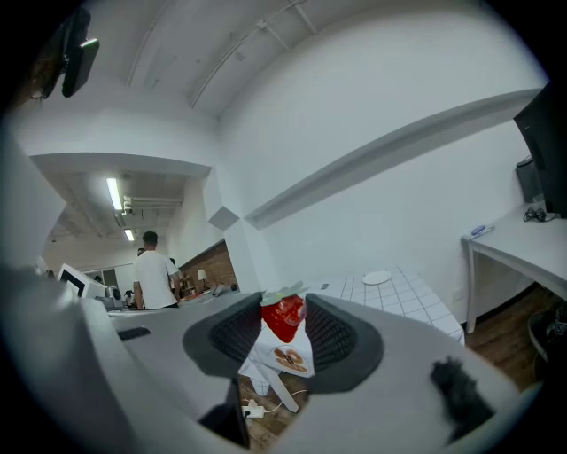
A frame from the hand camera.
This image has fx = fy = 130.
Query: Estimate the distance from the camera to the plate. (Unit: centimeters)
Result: 62.2
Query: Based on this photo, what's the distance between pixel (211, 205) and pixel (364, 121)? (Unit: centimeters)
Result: 149.7
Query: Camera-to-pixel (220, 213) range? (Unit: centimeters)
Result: 124.6
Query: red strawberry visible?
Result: yes
